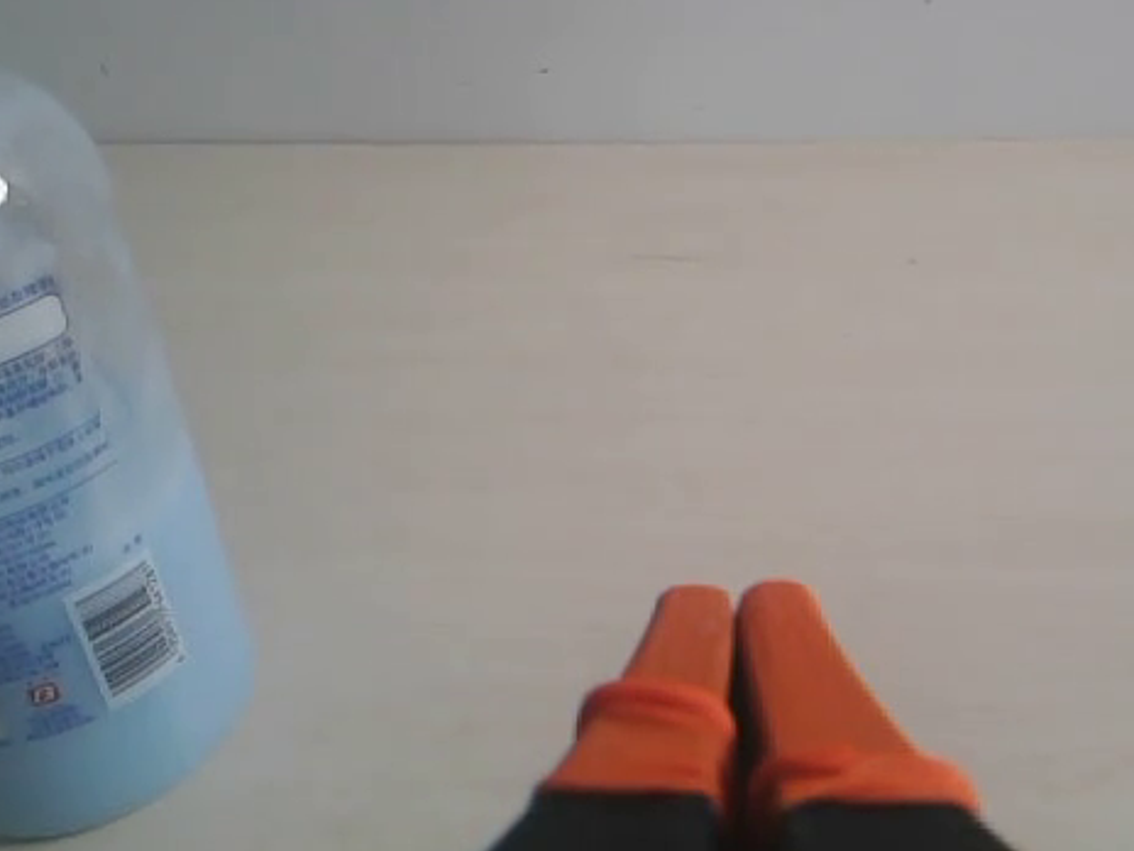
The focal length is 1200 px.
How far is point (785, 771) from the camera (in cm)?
8.3
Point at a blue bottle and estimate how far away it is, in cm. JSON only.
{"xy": [52, 512], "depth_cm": 26.6}
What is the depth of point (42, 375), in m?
0.253
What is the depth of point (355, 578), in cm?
39.2
